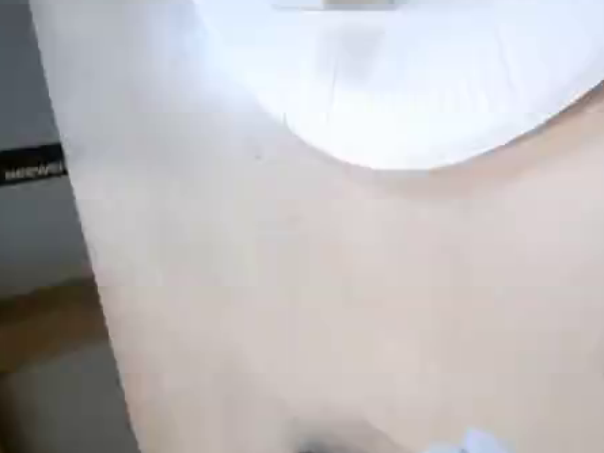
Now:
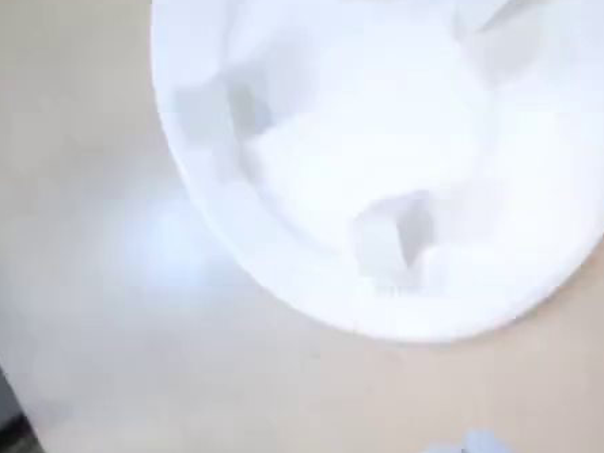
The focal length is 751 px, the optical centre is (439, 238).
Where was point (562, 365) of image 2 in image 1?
[458, 200]
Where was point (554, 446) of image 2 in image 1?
[425, 317]
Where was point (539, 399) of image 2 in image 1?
[421, 240]
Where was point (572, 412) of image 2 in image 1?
[456, 277]
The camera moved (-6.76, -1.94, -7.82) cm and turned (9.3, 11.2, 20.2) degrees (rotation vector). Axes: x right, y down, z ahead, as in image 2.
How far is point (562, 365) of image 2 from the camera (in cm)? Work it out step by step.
Same point in image 1: (458, 200)
Lens distortion: small
Without the rotation = (458, 200) rotated by (-9.3, -11.2, -20.2) degrees = (319, 342)
Shift in x = 319 − 562 = -243 px
Pixels from centre = 319 − 439 = -120 px
Depth = (focal length × move right − pixels from centre × move ahead) ÷ shift = (751 × (-6.76) − (-120) × (-7.82)) ÷ (-243) = (-5076.76 − 938.4) ÷ (-243) = -6015.16 ÷ (-243) = 24.8 cm
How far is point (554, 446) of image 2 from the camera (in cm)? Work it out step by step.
Same point in image 1: (425, 317)
Lens distortion: too large to triangulate
Depth by eye ≈ 25.7 cm
